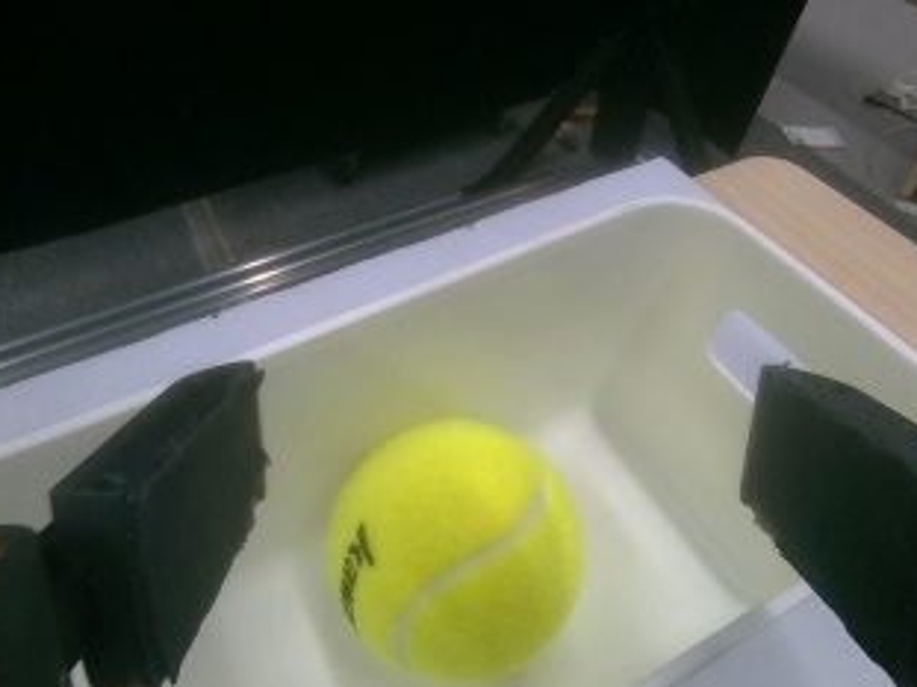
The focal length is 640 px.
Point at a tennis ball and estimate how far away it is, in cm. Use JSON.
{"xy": [461, 549], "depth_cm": 15.0}
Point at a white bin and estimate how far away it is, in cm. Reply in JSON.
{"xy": [647, 266], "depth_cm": 19.4}
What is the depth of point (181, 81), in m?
1.02
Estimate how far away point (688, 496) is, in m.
0.22
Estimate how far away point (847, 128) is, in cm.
157.8
